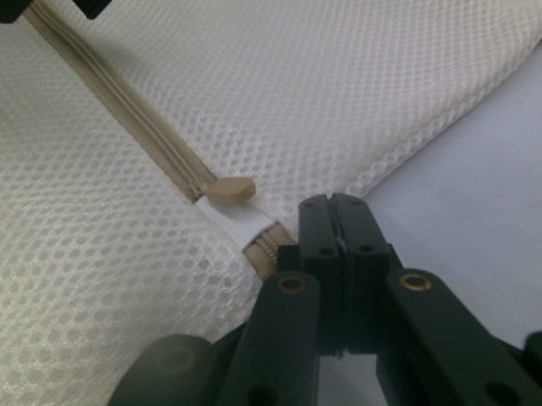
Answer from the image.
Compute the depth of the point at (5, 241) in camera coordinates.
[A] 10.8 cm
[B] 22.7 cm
[A] 10.8 cm
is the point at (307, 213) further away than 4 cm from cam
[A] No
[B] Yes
[B] Yes
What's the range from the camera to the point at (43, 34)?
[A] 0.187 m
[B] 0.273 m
[A] 0.187 m
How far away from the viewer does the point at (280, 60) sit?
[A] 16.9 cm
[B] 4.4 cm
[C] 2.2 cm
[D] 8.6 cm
[A] 16.9 cm
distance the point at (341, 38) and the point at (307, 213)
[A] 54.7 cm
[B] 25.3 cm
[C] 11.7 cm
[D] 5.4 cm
[C] 11.7 cm
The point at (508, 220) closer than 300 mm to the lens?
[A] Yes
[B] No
[A] Yes
